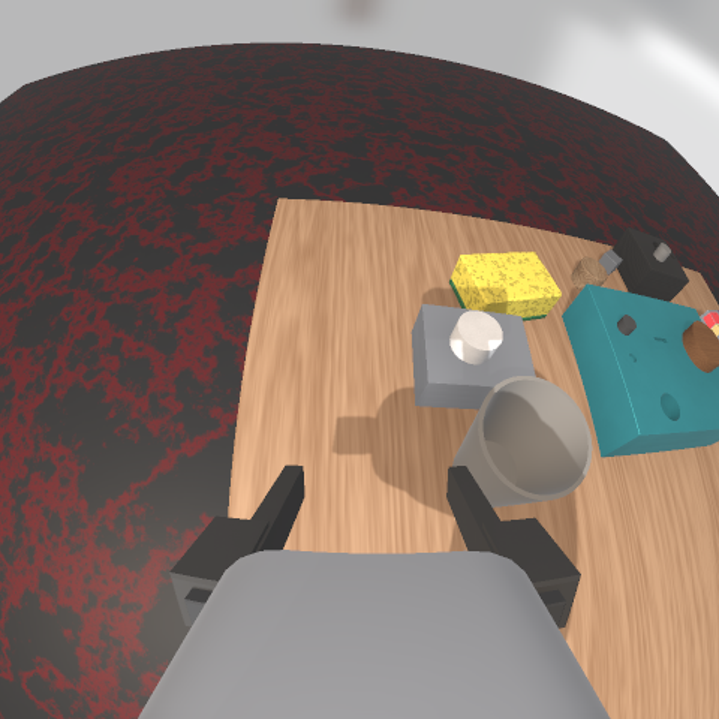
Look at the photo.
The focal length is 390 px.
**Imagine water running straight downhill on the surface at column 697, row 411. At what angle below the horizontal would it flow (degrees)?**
0

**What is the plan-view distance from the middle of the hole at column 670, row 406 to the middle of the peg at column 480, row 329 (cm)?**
19.3

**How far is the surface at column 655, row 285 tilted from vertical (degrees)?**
0

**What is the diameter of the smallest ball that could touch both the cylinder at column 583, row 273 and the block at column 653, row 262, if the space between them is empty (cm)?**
6.0

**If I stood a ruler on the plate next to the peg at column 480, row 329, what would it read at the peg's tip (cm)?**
1.9

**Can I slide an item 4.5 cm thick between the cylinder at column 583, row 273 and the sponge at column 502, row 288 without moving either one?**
yes

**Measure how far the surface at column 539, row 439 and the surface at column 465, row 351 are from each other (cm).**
8.3

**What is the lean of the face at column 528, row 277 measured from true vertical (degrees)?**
90

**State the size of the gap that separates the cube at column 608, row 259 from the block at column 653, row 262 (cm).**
0.9

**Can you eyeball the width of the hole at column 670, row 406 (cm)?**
2.7

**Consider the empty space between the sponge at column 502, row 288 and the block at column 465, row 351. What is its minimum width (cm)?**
1.0

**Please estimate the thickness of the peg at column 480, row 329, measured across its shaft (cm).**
3.5

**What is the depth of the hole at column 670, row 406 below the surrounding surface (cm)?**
1.4

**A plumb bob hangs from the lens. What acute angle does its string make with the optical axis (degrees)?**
32

